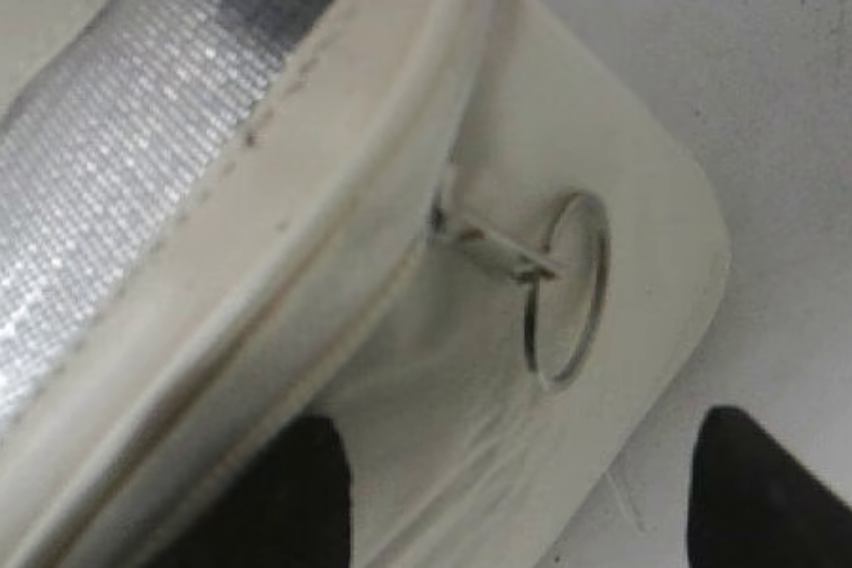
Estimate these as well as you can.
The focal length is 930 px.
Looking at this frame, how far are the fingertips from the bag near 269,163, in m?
0.05 metres.
